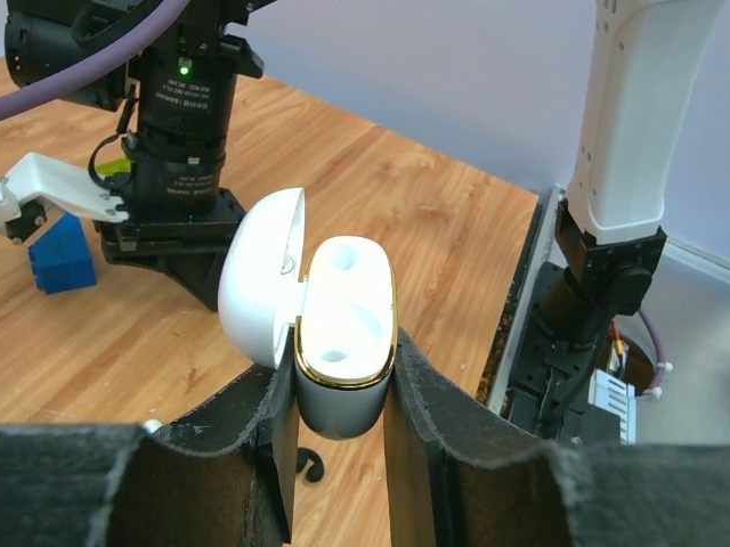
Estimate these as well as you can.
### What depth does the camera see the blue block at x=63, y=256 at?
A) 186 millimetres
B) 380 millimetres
B) 380 millimetres

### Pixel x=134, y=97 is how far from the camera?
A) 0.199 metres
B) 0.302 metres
B) 0.302 metres

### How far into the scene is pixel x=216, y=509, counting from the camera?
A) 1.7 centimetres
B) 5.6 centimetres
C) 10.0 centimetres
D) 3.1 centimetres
D) 3.1 centimetres

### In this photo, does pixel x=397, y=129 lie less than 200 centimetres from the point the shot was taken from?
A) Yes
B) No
A) Yes

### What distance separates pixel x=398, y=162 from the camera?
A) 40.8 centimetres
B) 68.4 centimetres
B) 68.4 centimetres

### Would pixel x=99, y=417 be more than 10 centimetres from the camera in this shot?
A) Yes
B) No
A) Yes

